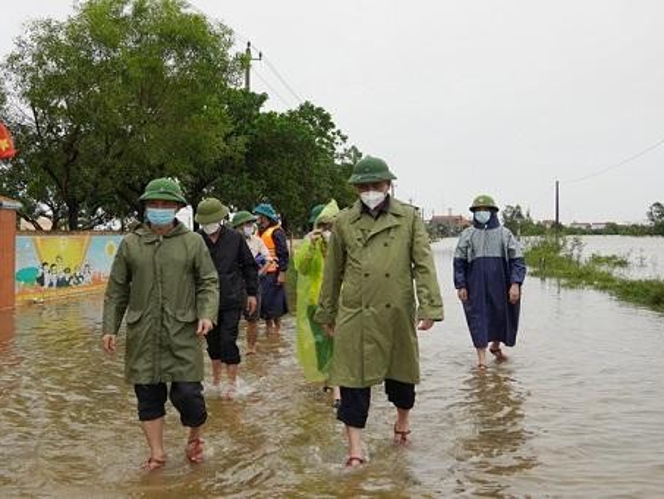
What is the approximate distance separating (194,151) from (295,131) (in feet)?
30.9

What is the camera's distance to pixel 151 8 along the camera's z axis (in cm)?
2343

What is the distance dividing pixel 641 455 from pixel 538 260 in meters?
27.5

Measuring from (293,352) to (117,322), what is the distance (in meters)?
4.63

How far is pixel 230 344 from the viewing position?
6439 mm

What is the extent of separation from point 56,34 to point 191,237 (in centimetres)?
1955

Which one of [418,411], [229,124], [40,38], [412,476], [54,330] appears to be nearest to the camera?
[412,476]

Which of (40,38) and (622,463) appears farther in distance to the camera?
(40,38)

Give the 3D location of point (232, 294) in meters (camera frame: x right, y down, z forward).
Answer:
(-0.84, 0.38, 6.41)

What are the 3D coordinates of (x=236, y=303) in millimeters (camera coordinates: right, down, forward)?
(-811, 456, 6453)

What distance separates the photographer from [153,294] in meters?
4.52

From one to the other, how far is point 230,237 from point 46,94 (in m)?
17.2

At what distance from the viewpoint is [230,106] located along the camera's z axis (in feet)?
109

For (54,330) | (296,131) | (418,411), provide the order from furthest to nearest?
(296,131)
(54,330)
(418,411)

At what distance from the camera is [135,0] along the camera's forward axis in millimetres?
23315

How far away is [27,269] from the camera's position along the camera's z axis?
14.6 meters

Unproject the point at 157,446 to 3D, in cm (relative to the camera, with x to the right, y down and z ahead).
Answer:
(-106, 120, 463)

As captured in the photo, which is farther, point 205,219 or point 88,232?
point 88,232

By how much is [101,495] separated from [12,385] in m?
3.41

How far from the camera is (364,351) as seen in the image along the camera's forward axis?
4590mm

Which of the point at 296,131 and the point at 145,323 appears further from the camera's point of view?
the point at 296,131

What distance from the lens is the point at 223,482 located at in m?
4.40

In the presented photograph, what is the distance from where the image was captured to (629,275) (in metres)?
25.4
